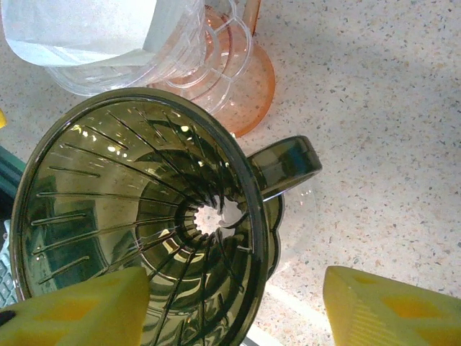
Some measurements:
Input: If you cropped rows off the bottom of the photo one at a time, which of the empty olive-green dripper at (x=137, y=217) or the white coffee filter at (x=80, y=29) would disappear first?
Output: The empty olive-green dripper.
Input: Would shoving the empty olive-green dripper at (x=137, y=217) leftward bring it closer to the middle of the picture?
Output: No.
